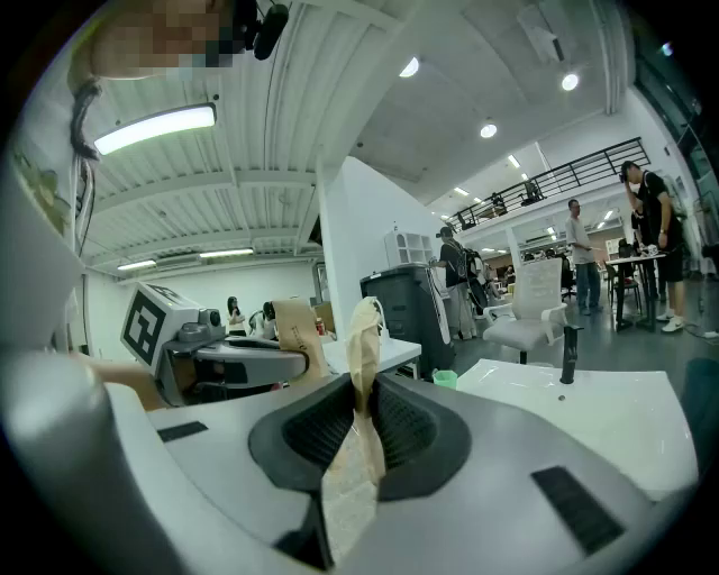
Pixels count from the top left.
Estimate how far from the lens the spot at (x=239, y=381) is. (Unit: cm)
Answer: 12.4 cm
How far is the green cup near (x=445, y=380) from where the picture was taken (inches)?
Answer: 17.8 in
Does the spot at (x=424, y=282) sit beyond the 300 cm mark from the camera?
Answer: no
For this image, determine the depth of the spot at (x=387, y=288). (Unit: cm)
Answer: 147.0 cm
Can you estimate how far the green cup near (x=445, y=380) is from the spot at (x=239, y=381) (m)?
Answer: 0.522 m
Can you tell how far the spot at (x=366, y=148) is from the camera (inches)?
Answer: 177.3 in
